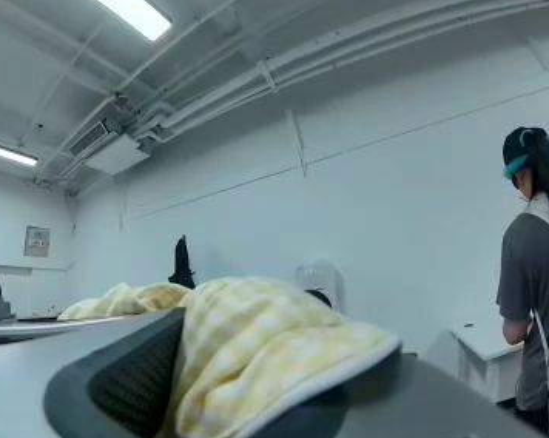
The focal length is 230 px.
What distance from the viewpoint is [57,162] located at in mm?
2483

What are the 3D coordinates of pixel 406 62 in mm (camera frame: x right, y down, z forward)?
(1178, -1232, 1671)

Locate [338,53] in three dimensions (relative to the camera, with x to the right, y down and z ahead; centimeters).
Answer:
(51.2, -112.7, 143.3)

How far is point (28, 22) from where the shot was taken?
0.81 m

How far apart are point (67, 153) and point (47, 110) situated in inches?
29.61

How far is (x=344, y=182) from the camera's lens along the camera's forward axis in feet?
5.77

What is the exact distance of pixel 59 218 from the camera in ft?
9.78

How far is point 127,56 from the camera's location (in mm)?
1629

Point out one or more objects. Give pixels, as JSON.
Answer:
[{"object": "cloth", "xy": [252, 367]}]

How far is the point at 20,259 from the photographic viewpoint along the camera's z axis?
2.27m

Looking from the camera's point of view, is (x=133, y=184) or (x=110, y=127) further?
(x=133, y=184)

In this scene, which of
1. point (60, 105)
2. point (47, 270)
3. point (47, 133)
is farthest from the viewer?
point (47, 270)

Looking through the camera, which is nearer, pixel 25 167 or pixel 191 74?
pixel 191 74

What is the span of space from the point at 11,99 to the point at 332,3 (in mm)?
3716

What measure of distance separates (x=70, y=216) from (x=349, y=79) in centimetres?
472.8

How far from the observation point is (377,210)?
1.66 metres

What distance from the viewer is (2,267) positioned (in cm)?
196.4

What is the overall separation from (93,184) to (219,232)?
9.315 ft
